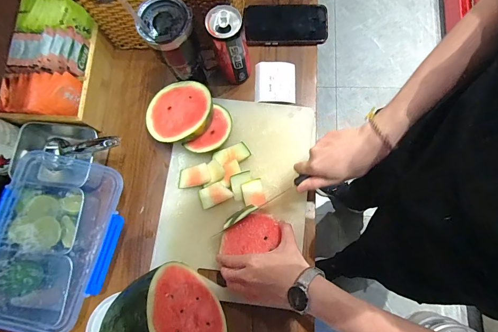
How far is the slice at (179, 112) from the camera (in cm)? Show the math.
Edge pixels: (145, 113), (211, 113)
Real size across the line of sight ≈ 11.6 cm
Apparent size = 211 - 145 = 66 px
Focal length ≈ 300 px
Depth = focal length * real size / apparent size = 300 * 11.6 / 66 = 52.7 cm
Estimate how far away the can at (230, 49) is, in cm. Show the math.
Edge pixels: (220, 5), (235, 84)
Real size across the line of sight ≈ 13.7 cm
Apparent size = sqrt((235 - 220)^2 + (84 - 5)^2) = 80 px
Depth = focal length * real size / apparent size = 300 * 13.7 / 80 = 51.4 cm
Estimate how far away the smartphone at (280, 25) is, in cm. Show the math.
Edge pixels: (243, 25), (328, 25)
Real size across the line of sight ≈ 16.6 cm
Apparent size = 328 - 243 = 85 px
Depth = focal length * real size / apparent size = 300 * 16.6 / 85 = 58.6 cm
